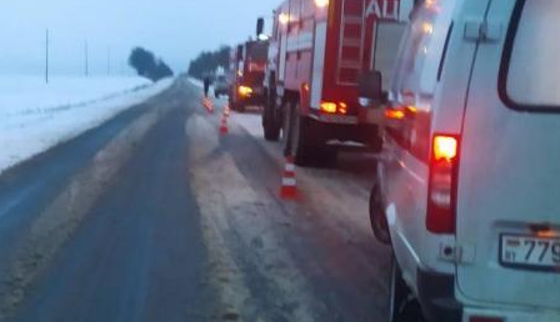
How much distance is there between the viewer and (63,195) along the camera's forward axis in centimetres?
1192

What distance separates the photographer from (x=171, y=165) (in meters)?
15.9

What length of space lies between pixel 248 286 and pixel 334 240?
2238 millimetres

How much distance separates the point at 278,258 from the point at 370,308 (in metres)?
1.67

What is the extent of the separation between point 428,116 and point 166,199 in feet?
24.9

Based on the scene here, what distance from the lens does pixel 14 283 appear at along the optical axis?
23.1ft

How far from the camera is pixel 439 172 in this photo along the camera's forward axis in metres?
4.34

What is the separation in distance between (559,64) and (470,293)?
3.67ft

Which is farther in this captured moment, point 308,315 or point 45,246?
point 45,246

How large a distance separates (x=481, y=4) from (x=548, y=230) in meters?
1.07

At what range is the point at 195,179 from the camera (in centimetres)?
1396

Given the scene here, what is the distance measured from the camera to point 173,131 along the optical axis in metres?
24.8

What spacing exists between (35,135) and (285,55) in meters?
7.60

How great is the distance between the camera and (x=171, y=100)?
52.6 meters

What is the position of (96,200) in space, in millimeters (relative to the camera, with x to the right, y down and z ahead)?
(-2347, 509, 11490)

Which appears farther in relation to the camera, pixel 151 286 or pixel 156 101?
pixel 156 101

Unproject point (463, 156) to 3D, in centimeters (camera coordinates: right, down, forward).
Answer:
(83, -2, 426)

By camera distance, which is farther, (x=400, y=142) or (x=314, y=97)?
(x=314, y=97)

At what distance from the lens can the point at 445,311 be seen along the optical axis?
14.2 ft

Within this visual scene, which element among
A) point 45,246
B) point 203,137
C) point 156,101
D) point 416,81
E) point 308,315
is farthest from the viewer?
point 156,101

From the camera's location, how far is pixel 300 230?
9.77 meters

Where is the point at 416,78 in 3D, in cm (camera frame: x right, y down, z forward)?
(81, -50, 553)

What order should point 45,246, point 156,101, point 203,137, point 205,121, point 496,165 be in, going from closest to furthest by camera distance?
point 496,165
point 45,246
point 203,137
point 205,121
point 156,101
